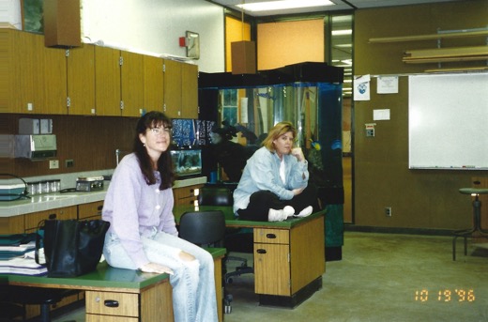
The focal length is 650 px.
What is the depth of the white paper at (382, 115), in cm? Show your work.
Endpoints: (372, 114), (390, 114)
Real size ≈ 25.7 cm
Size in pixels = 390 − 372 = 18 px
Distance from the camera = focal length × real size ÷ size in pixels = 650 × 25.7 ÷ 18 = 928.1 cm
